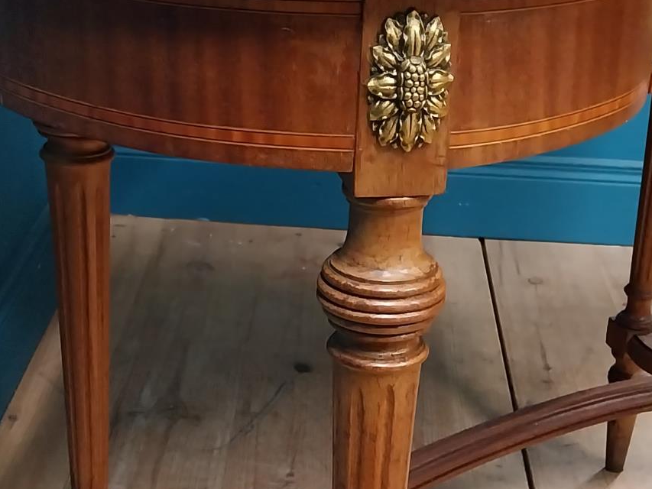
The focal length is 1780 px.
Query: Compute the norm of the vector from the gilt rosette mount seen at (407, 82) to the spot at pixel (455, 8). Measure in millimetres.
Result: Approx. 51 mm
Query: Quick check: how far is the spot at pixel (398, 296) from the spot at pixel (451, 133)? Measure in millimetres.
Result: Approx. 104 mm
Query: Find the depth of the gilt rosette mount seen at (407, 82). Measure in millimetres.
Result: Approx. 1052 mm
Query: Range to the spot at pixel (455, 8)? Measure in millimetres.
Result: Approx. 1046 mm
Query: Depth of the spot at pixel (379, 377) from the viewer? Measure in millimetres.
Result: Approx. 1123 mm
